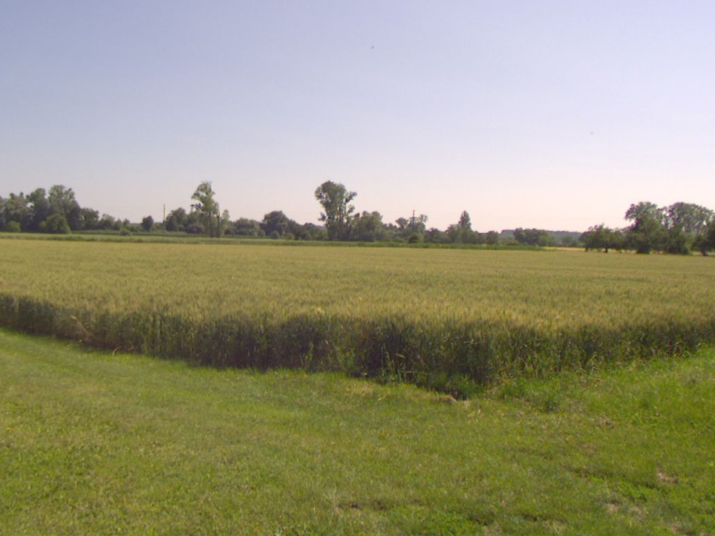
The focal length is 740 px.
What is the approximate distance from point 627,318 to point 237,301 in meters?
5.73

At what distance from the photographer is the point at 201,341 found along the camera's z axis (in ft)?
36.9

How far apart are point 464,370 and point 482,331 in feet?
1.52

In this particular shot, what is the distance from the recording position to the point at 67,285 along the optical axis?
1676 centimetres

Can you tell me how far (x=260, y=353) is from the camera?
10.2 meters

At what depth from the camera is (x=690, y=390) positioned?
7764mm

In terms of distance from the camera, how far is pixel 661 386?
7980mm

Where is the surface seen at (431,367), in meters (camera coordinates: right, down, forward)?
(0.80, 1.07, 8.60)

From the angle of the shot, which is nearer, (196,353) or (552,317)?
(552,317)

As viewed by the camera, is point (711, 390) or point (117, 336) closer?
point (711, 390)

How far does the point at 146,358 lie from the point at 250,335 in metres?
2.11

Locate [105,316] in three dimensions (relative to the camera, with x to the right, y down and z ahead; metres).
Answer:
(-4.73, 0.89, 13.35)

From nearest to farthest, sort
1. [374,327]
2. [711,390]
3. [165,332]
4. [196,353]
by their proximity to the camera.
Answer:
[711,390], [374,327], [196,353], [165,332]

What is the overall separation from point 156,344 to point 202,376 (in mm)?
2955

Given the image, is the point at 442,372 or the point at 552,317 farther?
the point at 552,317

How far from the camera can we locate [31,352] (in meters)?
11.9

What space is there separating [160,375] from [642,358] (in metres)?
6.41

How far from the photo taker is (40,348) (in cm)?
1299

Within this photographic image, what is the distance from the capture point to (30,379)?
910 centimetres

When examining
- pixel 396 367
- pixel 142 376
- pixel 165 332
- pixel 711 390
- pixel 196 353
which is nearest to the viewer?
pixel 711 390

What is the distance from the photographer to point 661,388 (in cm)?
792

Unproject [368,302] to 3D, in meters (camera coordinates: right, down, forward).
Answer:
(0.13, 0.49, 11.12)

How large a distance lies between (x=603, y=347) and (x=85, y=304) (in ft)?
30.7
